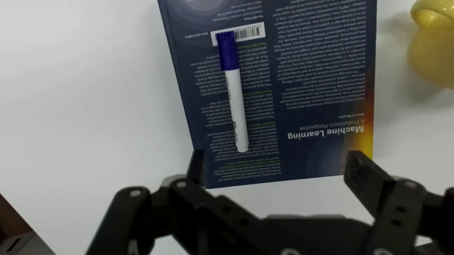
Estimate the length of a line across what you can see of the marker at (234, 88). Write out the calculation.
Physical span ≈ 13.2 cm
Edges: (224, 32), (245, 151)
Span in the image = sqrt((245 - 224)^2 + (151 - 32)^2) = 121 px
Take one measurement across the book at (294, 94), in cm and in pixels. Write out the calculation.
Physical span ≈ 20.9 cm
Edges: (180, 94), (373, 94)
Span in the image = 373 - 180 = 193 px
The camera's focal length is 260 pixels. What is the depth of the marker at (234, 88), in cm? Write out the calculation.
Distance = focal length * physical span / span in the image = 260 * 13.2 / 121 = 28.4 cm
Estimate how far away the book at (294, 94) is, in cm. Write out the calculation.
Distance = focal length * physical span / span in the image = 260 * 20.9 / 193 = 28.2 cm
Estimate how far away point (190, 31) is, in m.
0.269
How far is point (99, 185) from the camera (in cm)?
40.4
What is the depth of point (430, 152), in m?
0.342
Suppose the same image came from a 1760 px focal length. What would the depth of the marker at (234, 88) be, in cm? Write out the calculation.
Distance = focal length * physical span / span in the image = 1760 * 13.2 / 121 = 192.0 cm
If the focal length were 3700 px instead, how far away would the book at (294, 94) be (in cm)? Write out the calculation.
Distance = focal length * physical span / span in the image = 3700 * 20.9 / 193 = 400.7 cm
